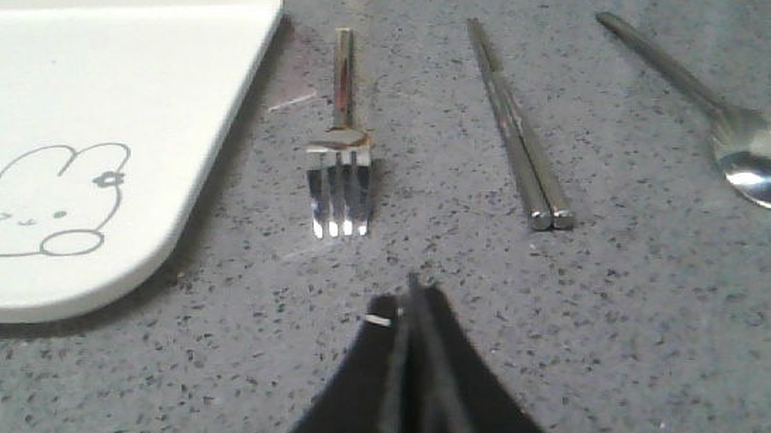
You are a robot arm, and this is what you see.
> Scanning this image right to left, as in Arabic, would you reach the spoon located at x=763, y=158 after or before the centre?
before
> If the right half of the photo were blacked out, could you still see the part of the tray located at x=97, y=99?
yes
